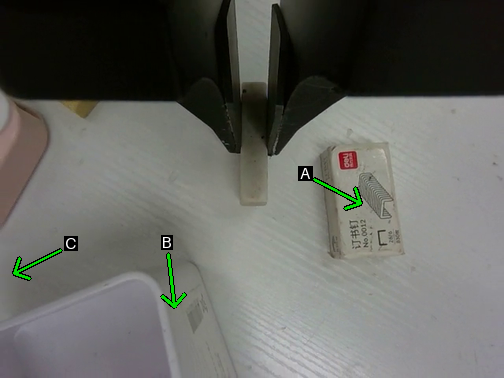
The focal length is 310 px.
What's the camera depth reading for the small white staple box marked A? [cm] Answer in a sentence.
Measured from the camera, the small white staple box marked A is 14.3 cm away.

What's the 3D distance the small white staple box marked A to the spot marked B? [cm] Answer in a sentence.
The actual distance between the small white staple box marked A and the spot marked B is close to 9.5 cm.

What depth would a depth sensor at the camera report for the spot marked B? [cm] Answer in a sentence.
The distance between the lens and the spot marked B is 8.6 cm.

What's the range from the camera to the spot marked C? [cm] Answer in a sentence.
The range from the camera to the spot marked C is 14.7 cm.

